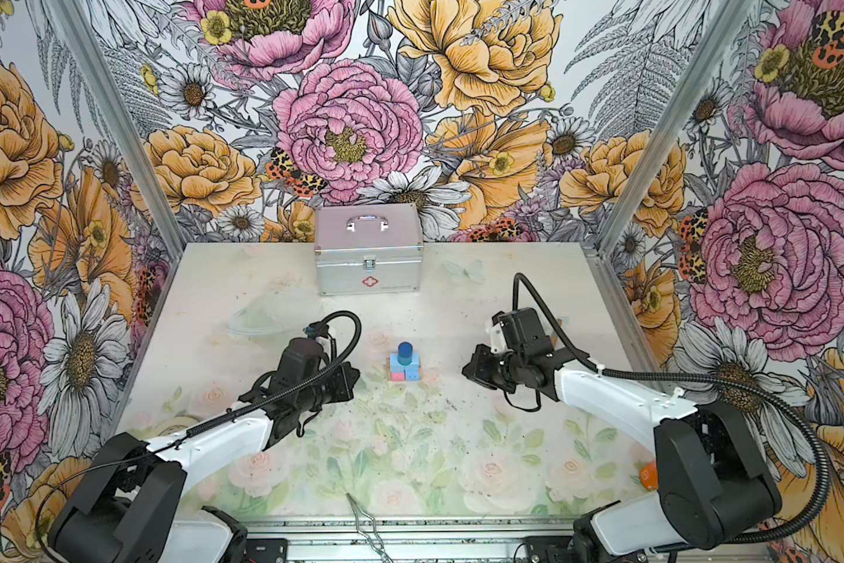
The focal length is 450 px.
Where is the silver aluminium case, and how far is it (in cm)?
(358, 252), 103.2 cm
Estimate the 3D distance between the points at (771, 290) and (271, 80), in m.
1.002
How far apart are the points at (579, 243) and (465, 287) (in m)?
0.390
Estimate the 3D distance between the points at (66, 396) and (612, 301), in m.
1.235
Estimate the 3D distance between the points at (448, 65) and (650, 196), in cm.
59.8
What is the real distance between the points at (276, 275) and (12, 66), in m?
0.637
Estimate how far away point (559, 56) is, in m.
0.895
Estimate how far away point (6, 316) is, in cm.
68.3
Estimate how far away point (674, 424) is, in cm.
46.8
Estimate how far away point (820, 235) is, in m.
0.684
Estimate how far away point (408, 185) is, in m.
1.124
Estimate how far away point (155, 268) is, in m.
1.145
